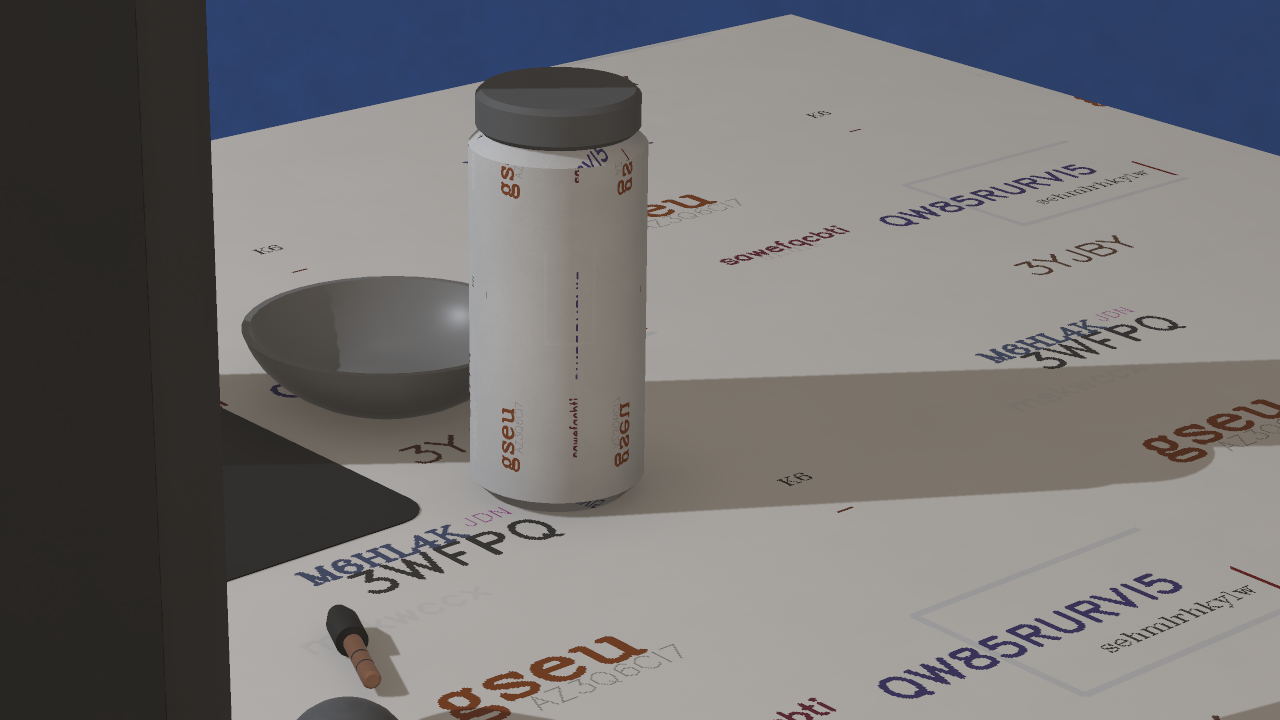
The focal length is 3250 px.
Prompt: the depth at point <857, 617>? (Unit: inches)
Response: 43.2 inches

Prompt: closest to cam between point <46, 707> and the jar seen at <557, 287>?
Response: point <46, 707>

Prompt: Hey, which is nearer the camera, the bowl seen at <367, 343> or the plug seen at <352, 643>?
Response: the plug

